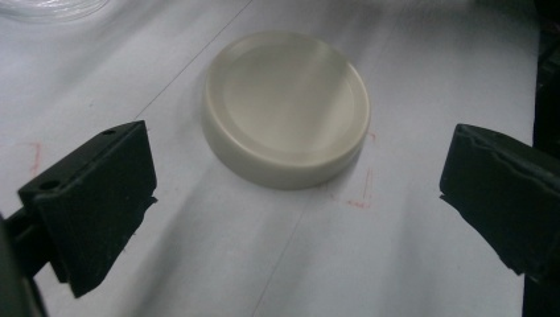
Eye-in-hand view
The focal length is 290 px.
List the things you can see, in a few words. Cream lid, white table covering, two black gripper fingers, clear item at the top left
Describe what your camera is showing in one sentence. A round cream-coloured lid lies on a whitish, paper-like surface with faint red marks, between my two dark gripper fingers.
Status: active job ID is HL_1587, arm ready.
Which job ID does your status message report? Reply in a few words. HL_1587
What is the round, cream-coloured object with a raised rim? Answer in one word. Lid
For this photo, is the spot at pixel <377, 152> or the white table sheet seen at <408, 263> closer to the camera? white table sheet seen at <408, 263>
